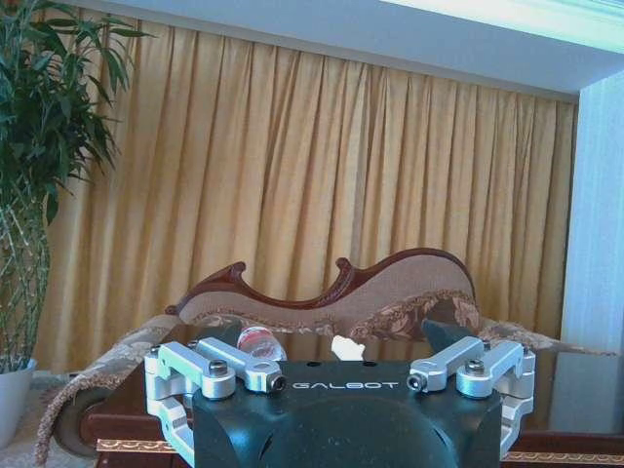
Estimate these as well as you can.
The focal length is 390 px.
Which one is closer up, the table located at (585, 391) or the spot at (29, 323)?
table located at (585, 391)
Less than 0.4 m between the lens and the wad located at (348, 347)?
Nope
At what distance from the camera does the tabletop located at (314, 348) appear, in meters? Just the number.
0.76
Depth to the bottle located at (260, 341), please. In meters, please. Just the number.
0.57
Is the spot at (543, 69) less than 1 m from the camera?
Nope
